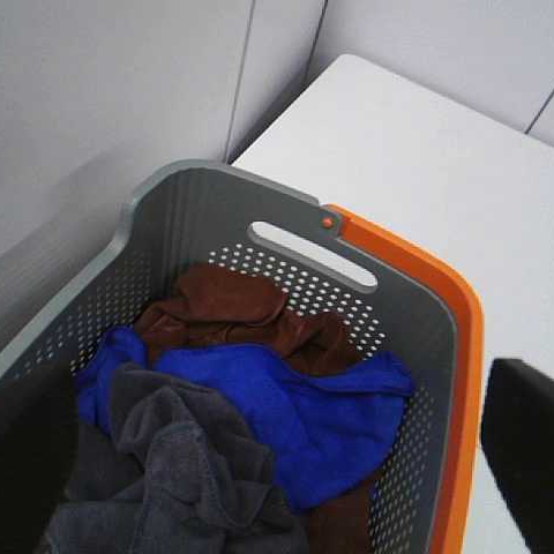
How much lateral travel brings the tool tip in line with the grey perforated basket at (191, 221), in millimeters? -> Left by 69 millimeters.
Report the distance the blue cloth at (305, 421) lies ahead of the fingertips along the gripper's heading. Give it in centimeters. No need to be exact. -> Approx. 29 centimeters.
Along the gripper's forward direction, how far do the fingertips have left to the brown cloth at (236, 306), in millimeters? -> Approx. 342 millimeters.
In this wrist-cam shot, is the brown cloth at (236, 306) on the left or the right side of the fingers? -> Left.
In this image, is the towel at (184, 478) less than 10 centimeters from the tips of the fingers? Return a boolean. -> False
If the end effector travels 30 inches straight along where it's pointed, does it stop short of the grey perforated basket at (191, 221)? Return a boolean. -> False
